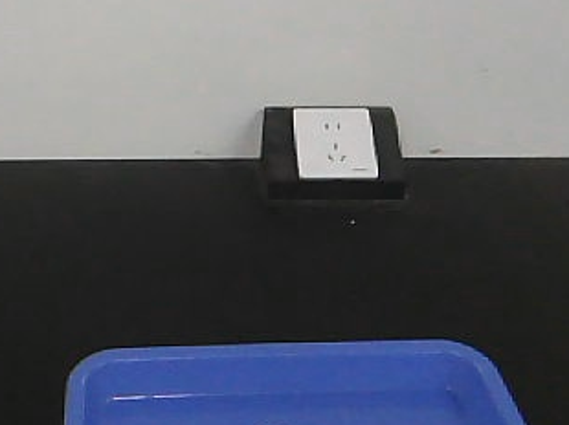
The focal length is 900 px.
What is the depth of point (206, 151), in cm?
105.0
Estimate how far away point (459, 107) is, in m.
1.03
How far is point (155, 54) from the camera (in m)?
1.00
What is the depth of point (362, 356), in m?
0.72
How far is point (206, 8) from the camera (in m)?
0.98
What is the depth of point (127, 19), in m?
0.98
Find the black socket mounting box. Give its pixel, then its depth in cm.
(311, 154), 96.9 cm
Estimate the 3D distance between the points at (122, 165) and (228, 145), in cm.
12.5
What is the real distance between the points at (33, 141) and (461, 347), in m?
0.53
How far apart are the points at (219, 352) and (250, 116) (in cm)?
36.9
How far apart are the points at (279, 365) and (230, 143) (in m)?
0.37
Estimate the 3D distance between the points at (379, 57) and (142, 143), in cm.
28.6
